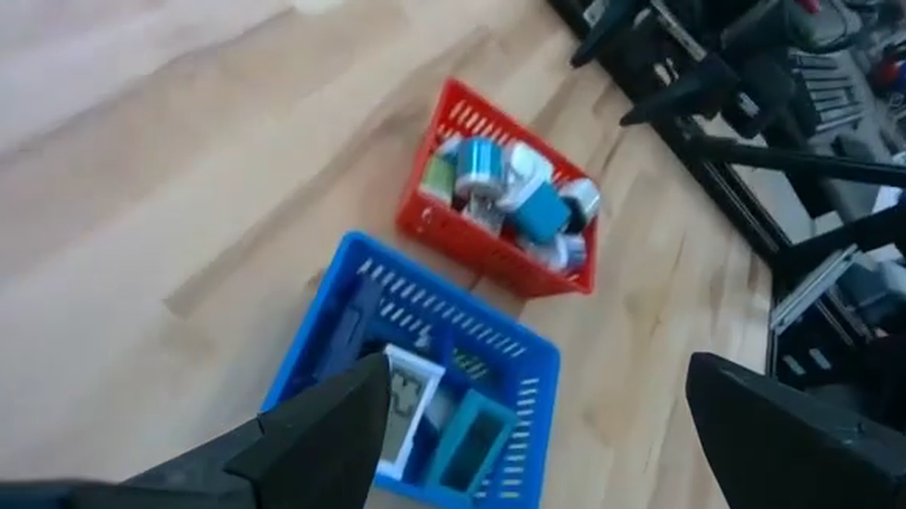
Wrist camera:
**In the tool frame, what's the up/down move from the current aim to the red basket @ x=469, y=117 (cm)? Digits only. Use signs: + is up.**
4.5

**How far are the gripper fingertips from the blue basket @ x=500, y=360 (cm)? Digits only.**
22.7

**How far across, left or right, is the red basket @ x=469, y=117 from the jaws (cm)? Digits only. Positive means left.**
3.2

**Depth to the red basket @ x=469, y=117, please. Give it in cm. Digits only.**
37.9

